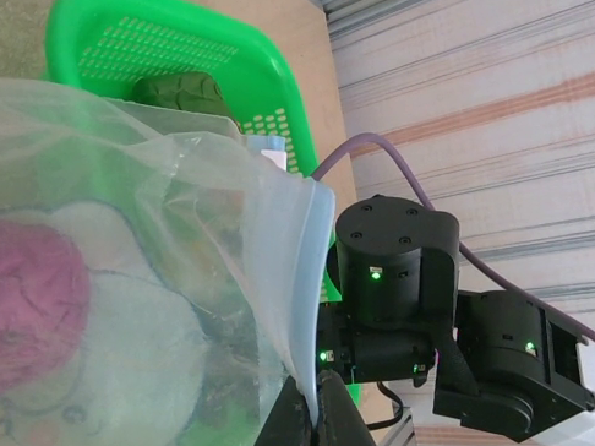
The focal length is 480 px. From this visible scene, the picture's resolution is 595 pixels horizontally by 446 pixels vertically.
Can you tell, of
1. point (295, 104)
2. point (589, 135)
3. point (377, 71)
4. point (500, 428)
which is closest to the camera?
point (500, 428)

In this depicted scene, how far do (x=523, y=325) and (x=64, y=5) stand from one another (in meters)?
0.328

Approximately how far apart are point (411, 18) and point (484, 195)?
32.8 centimetres

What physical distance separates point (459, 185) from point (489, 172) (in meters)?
0.051

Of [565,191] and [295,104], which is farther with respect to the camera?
[565,191]

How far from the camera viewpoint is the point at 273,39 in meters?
0.650

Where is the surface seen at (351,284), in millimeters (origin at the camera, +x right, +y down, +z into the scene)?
(32, 36, 279)

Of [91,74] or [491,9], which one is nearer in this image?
[91,74]

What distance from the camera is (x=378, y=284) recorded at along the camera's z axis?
266 millimetres

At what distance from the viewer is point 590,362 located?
0.297 metres

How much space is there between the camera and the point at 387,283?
0.868 feet

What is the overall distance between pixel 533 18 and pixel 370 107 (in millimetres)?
289

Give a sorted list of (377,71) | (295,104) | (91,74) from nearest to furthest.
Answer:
(91,74) → (295,104) → (377,71)

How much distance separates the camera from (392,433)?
755 millimetres

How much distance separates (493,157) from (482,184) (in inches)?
1.81

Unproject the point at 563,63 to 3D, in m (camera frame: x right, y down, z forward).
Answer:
(0.401, -0.240, 0.708)

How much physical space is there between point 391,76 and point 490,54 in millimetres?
166

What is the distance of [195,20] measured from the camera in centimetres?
35.5

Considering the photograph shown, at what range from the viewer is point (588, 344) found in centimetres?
30.6

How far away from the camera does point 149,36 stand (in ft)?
1.117

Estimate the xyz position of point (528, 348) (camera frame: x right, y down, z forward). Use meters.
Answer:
(0.141, 0.077, 0.286)

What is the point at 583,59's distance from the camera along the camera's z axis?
0.695 meters
